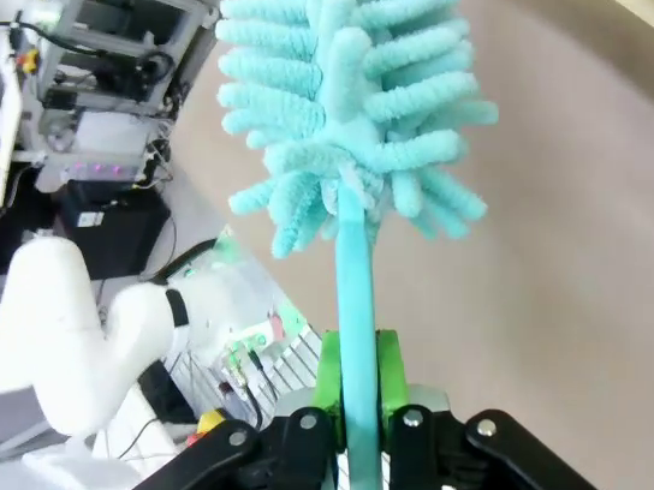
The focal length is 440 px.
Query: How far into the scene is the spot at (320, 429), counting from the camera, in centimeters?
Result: 9.8 cm
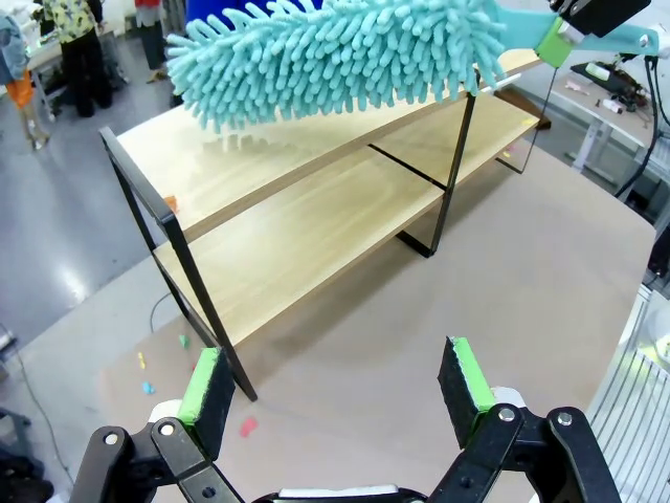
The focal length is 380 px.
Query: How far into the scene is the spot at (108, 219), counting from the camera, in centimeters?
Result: 180.0 cm
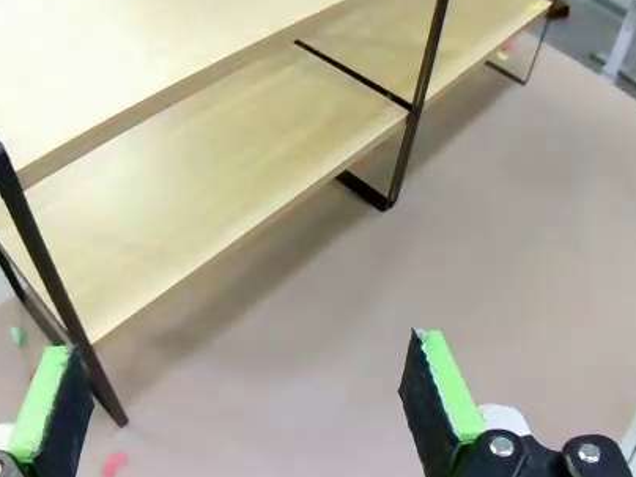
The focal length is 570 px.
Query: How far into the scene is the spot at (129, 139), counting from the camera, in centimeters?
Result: 52.4 cm
